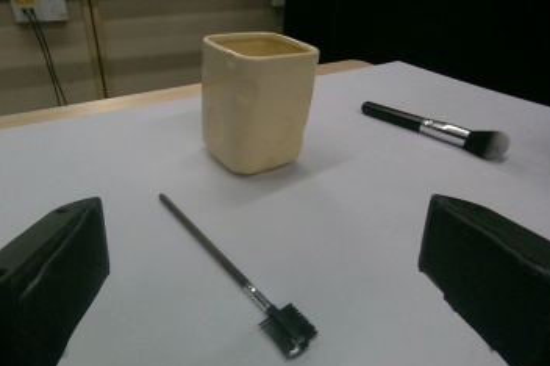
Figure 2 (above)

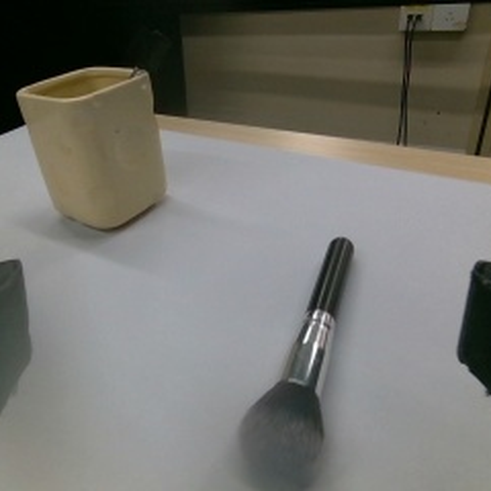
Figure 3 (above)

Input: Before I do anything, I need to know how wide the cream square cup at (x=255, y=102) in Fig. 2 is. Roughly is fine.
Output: 10 cm.
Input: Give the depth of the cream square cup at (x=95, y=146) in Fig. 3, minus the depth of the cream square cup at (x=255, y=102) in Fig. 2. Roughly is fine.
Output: 5 cm.
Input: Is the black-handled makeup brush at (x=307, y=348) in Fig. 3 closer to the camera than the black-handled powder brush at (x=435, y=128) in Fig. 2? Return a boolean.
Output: True
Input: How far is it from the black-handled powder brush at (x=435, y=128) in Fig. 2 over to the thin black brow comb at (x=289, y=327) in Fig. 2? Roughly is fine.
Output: 33 cm.
